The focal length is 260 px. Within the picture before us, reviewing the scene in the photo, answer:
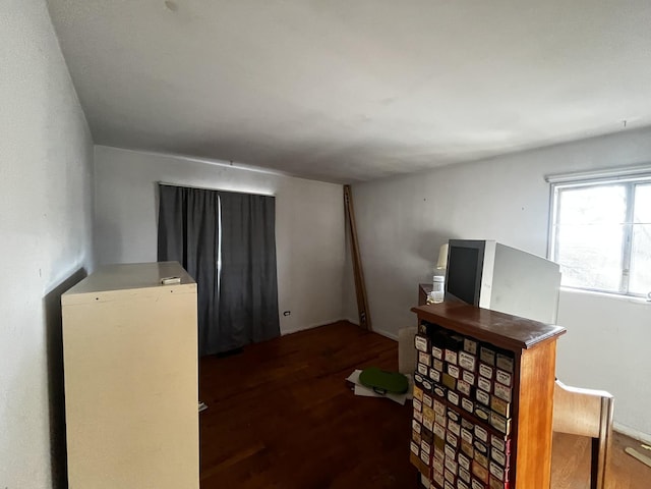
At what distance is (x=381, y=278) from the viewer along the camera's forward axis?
395cm

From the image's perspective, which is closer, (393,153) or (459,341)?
(459,341)

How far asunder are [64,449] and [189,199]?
2355mm

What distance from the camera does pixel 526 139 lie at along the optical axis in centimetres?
219

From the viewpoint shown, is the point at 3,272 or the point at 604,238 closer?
the point at 3,272

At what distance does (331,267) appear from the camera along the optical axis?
4375 millimetres

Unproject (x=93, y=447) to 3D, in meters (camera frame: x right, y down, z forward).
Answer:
(-0.80, 0.70, 0.90)

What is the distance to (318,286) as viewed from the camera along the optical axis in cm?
425

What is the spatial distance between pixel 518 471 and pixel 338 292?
370 cm

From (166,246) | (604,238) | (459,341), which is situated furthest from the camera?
(166,246)

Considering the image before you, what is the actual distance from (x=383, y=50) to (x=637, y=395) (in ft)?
9.78

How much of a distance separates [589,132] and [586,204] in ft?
1.92

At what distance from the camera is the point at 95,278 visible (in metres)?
1.15

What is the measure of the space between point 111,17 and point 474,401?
1.90 meters

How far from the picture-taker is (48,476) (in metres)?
0.86

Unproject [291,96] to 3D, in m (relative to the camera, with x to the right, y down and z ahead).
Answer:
(-0.20, -0.86, 1.53)

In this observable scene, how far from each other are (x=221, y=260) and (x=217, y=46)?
8.11ft

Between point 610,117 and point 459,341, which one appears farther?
point 610,117

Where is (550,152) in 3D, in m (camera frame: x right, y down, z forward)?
(2.02, -0.82, 2.35)

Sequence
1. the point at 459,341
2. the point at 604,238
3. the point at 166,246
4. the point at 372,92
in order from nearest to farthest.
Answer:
the point at 459,341
the point at 372,92
the point at 604,238
the point at 166,246

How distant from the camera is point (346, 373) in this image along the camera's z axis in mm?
2766

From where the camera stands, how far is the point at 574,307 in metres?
2.25

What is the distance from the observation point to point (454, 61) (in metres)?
1.21
